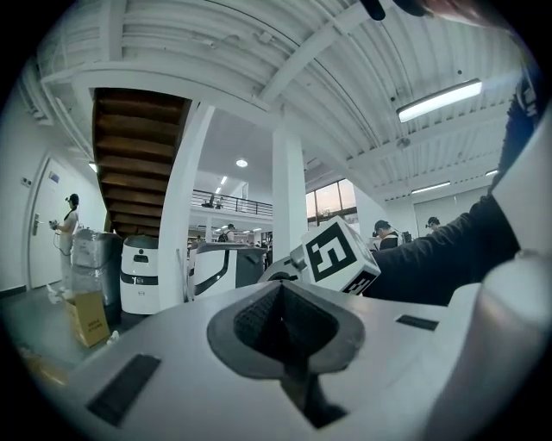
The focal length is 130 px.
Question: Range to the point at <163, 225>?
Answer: 67.4cm

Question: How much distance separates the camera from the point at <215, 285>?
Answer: 100.0cm

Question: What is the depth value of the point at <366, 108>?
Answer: 117.6cm

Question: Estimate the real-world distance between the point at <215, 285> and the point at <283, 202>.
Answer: 94.7cm

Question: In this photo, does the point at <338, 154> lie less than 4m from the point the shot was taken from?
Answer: yep

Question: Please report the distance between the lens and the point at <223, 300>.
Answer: 7.4cm

